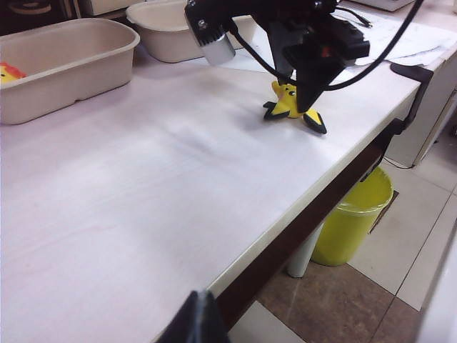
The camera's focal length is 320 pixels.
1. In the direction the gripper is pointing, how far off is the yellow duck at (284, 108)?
Approx. 26.2 centimetres.
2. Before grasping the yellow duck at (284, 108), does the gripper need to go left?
Nope.
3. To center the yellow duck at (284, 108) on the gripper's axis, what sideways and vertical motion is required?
Right: 5.9 centimetres / down: 2.6 centimetres.
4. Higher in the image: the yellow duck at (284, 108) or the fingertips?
The yellow duck at (284, 108).
